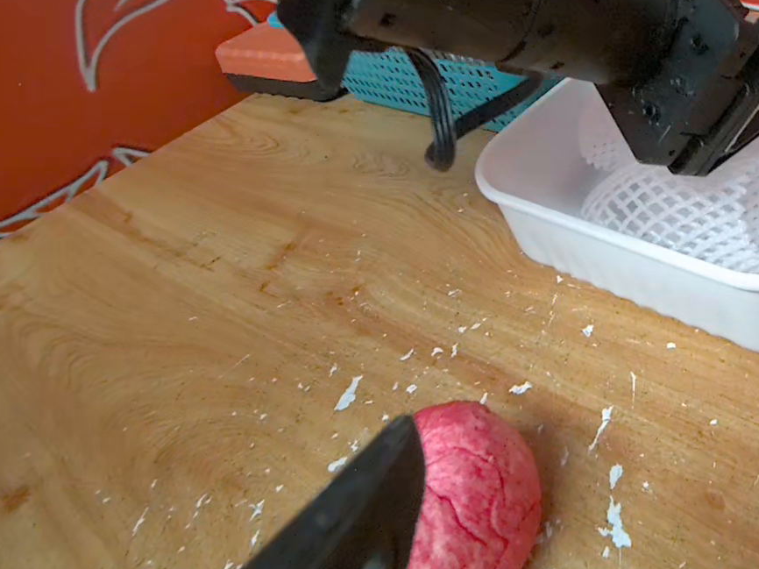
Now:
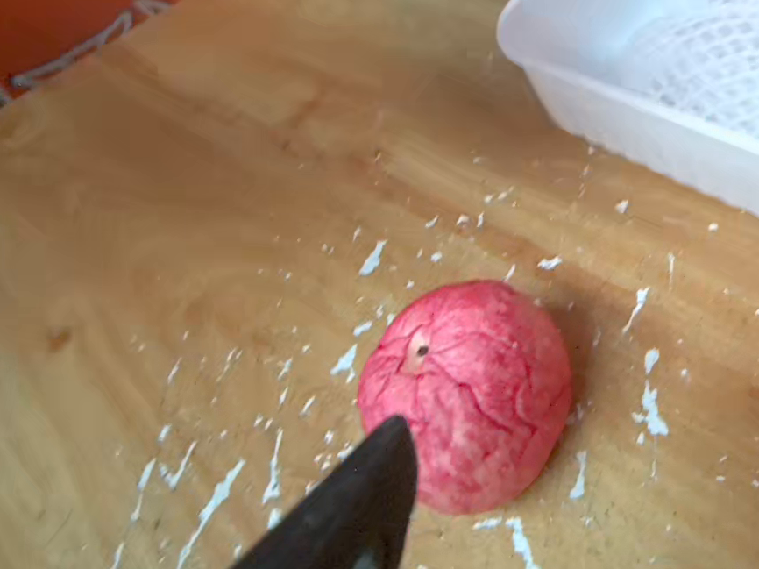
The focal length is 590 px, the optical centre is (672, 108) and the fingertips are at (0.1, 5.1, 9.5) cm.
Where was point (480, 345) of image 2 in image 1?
[460, 459]
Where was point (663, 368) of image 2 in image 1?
[626, 482]
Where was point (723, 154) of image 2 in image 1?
[676, 277]
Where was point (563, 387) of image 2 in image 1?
[533, 503]
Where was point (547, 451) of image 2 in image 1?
out of view
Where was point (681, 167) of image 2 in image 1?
[640, 290]
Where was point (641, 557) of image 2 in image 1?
out of view
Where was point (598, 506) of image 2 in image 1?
out of view
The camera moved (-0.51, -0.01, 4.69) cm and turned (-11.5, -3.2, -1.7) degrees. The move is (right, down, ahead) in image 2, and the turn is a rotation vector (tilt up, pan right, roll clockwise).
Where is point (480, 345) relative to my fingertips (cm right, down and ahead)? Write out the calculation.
Same point in image 1: (460, 459)
Lens distortion: small, but non-square pixels can throw off triangulation
Depth ≈ 19.6 cm
Right of the camera ≈ -6.4 cm
Down from the camera ≈ 7.4 cm
From the fingertips = (right, down, depth) - fingertips = (-6.4, 7.4, 19.6) - (0.1, 5.1, 9.5) = (-6.5, 2.3, 10.1) cm
Would closing now pinch that exact spot? no
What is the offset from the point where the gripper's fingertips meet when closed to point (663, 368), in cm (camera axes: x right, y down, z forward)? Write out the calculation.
Same point in image 1: (626, 482)
Lens distortion: small, but non-square pixels can throw off triangulation
Depth ≈ 24.5 cm
Right of the camera ≈ -0.4 cm
Down from the camera ≈ 10.1 cm
From the fingertips = (right, down, depth) - fingertips = (-0.4, 10.1, 24.5) - (0.1, 5.1, 9.5) = (-0.5, 5.0, 15.0) cm
Would closing now pinch that exact spot? no
